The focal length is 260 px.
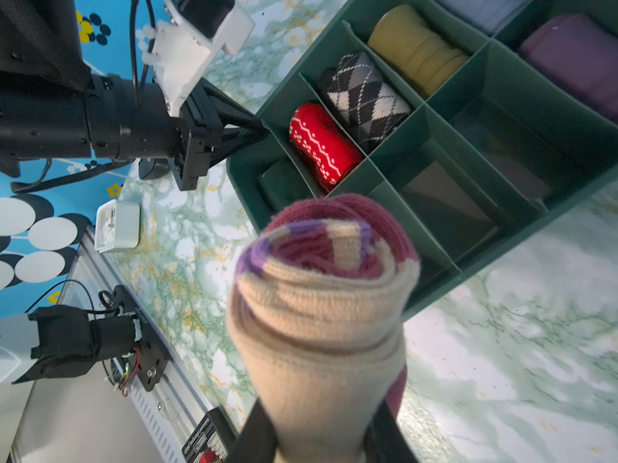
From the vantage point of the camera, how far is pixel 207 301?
40.2cm

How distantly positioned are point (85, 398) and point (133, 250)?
300 mm

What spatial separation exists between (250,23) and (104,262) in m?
0.594

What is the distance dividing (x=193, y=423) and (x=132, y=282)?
0.274 metres

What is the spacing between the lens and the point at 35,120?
6.69 inches

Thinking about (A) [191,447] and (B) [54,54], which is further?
(A) [191,447]

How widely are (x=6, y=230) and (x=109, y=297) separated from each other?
0.884 ft

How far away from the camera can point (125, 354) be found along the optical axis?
457 millimetres

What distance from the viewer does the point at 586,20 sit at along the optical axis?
6.41 inches

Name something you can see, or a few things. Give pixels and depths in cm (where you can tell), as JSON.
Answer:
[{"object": "dark green roll", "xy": [280, 184]}, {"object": "purple roll", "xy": [589, 68], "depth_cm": 15.8}, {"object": "socks", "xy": [324, 305]}, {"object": "yellow roll", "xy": [416, 48], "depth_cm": 21.0}]

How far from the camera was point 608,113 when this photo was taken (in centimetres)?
15.6

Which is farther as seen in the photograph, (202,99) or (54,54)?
(202,99)

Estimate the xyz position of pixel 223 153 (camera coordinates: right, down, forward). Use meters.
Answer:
(-0.088, -0.076, 0.268)

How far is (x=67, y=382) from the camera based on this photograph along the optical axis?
23.14 inches

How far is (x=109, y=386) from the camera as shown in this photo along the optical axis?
19.80 inches

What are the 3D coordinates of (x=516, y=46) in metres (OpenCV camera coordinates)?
(0.158, -0.133, 0.191)

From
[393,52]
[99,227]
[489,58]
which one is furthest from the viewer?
[99,227]

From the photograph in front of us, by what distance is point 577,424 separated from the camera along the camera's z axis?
0.192m
